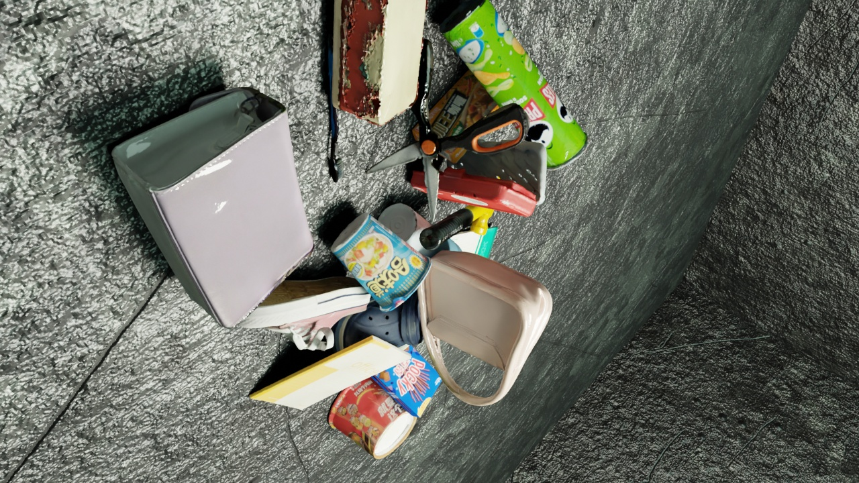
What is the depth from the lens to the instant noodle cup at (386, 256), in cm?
82.1
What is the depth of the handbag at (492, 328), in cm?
92.2
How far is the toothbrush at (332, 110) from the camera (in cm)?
70.0
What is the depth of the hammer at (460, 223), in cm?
96.6
